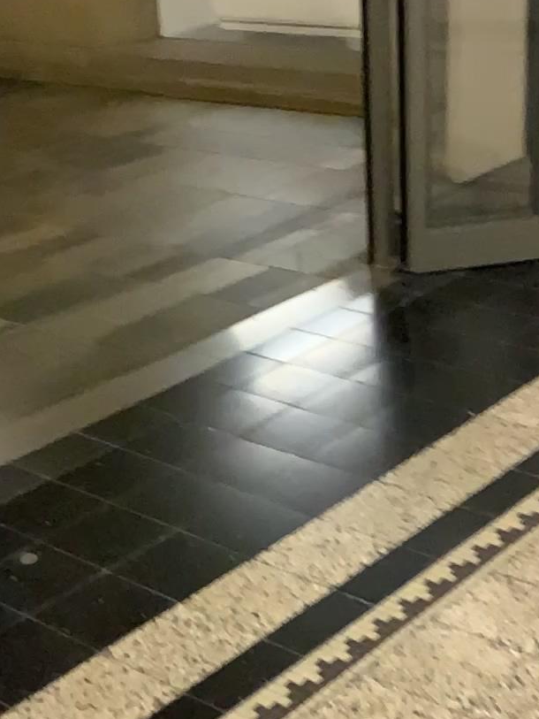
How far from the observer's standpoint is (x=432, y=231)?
4.37 m

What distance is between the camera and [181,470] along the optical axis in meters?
3.08

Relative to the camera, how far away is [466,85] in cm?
491

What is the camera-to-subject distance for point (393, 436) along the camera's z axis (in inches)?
125

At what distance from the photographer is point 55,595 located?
263cm

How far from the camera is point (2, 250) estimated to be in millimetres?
4690

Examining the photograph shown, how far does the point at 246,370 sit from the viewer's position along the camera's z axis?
141 inches

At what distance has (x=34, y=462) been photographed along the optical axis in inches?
124

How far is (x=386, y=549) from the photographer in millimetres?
2704

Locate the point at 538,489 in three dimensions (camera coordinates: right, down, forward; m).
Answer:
(0.55, 0.27, 2.90)

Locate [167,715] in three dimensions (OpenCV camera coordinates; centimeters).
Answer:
(-17, 58, 226)
